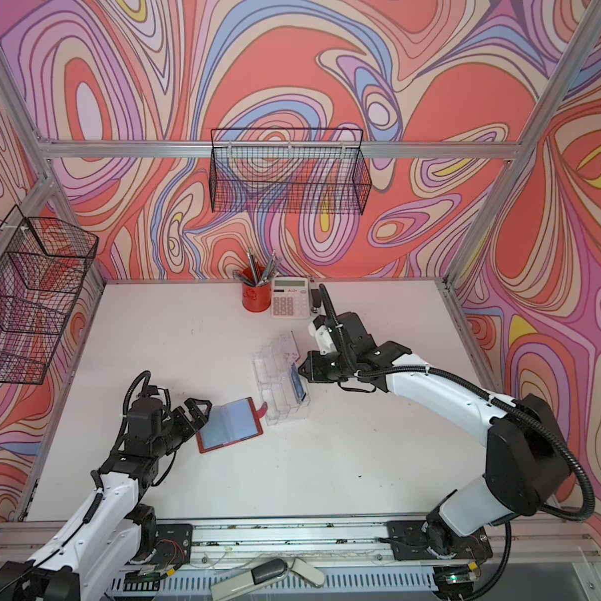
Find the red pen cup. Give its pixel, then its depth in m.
(255, 299), 1.115 m
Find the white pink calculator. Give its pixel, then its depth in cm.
(290, 295), 117.7 cm
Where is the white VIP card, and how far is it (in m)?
(278, 338), 0.977 m
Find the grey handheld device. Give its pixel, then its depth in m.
(268, 572), 0.669 m
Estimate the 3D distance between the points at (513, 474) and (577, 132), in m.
0.755
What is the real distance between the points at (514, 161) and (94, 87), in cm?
104.6
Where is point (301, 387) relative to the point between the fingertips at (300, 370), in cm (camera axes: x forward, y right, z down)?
-1.6, 0.2, 3.7
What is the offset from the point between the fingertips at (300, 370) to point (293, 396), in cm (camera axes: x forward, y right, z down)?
2.6, -1.3, 6.9
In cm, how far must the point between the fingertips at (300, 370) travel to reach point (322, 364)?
11.2
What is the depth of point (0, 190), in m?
0.811
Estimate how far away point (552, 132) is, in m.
0.859
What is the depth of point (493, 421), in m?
0.465
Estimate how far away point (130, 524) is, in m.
0.624
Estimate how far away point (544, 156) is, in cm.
87.8
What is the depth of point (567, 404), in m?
0.794
